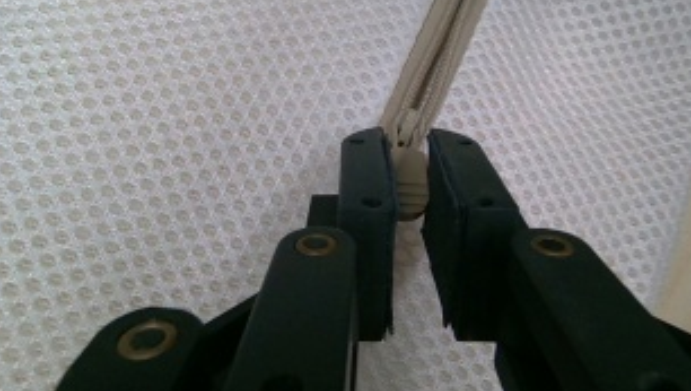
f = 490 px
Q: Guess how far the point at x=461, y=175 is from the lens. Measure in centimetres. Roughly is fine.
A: 8 cm, roughly.
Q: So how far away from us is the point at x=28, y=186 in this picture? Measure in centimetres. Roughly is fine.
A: Approximately 12 cm.
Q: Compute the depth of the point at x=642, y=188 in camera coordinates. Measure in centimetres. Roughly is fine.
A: Maybe 13 cm.
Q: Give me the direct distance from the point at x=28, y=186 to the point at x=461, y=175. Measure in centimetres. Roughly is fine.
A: The distance is about 10 cm.
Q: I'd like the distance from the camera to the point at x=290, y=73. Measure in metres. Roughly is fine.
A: The depth is 0.13 m.
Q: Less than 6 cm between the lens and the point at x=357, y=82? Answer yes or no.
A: no
